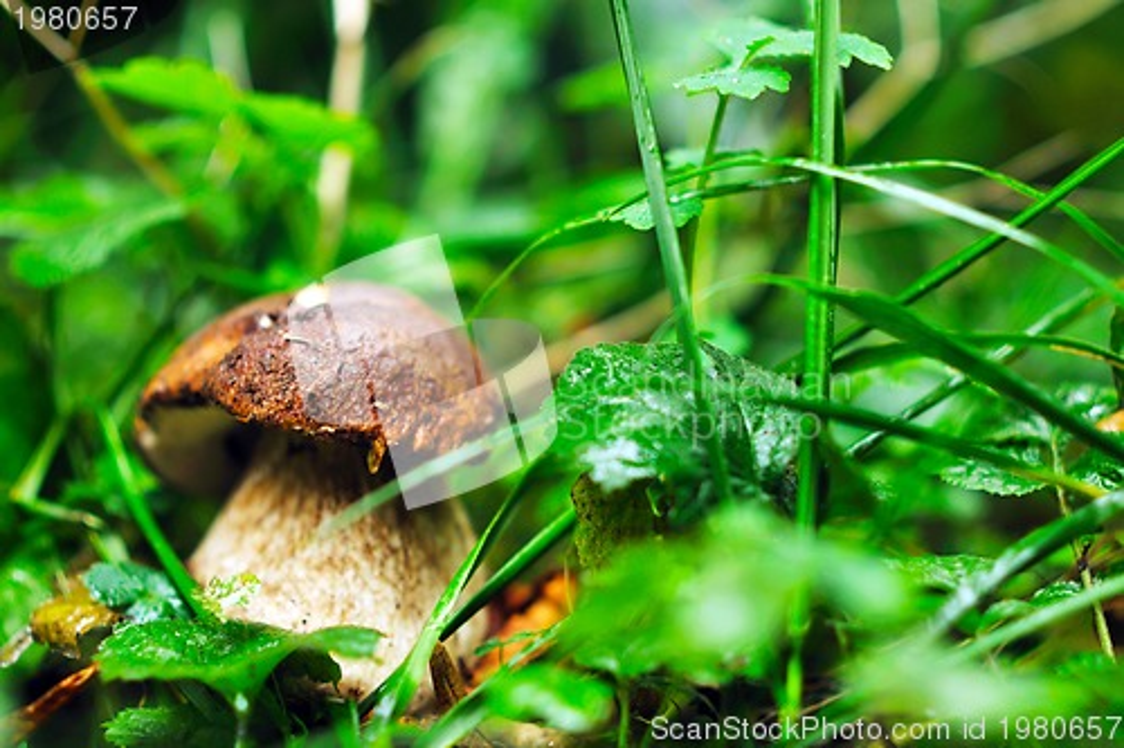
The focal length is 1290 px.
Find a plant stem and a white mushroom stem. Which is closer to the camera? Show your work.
Plant stem: at (1082, 560), depth ≈ 26.7 cm
White mushroom stem: at (340, 562), depth ≈ 32.2 cm
Compare the depths: 26.7 < 32.2
Answer: plant stem
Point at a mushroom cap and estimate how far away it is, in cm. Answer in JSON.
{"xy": [311, 385], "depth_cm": 28.8}
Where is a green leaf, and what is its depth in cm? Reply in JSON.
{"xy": [720, 598], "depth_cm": 20.9}
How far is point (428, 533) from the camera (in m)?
0.34
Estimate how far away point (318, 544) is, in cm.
32.6
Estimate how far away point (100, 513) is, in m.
0.35
